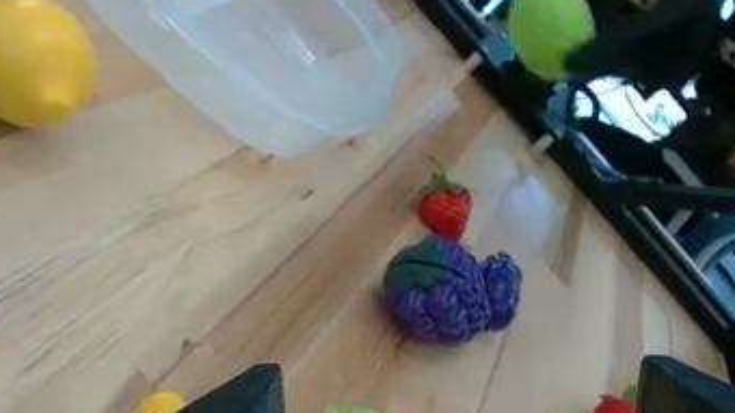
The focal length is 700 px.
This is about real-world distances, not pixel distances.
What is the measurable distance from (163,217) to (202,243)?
18 mm

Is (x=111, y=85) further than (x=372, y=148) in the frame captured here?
No

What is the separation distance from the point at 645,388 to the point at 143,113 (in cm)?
26.2

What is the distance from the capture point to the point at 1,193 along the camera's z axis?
0.776ft

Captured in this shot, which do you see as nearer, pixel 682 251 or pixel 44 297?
pixel 44 297

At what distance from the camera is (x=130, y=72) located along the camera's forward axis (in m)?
0.325

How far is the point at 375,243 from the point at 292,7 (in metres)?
0.194

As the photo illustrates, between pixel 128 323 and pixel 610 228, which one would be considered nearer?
pixel 128 323

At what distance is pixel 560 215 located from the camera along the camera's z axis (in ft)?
2.143

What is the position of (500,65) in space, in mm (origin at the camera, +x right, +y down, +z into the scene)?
(140, -145, 742)

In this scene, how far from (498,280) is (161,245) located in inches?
7.46

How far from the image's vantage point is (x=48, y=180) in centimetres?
25.4

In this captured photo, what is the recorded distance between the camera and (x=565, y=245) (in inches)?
24.02

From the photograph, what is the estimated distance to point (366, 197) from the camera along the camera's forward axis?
40.0cm

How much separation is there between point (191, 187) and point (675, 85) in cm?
26.6

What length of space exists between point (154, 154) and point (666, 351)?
0.525m

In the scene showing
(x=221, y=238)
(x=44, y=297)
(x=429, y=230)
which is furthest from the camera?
(x=429, y=230)

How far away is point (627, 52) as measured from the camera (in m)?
0.363

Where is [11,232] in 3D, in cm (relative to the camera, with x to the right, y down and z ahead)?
(-11.5, 0.9, 23.0)

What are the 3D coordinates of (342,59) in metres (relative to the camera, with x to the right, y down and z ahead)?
(-0.016, -0.095, 0.468)

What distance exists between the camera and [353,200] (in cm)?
38.9

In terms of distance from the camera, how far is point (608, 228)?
74.5 cm

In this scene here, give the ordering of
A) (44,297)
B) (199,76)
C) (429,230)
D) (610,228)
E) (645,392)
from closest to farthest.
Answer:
(645,392)
(44,297)
(199,76)
(429,230)
(610,228)
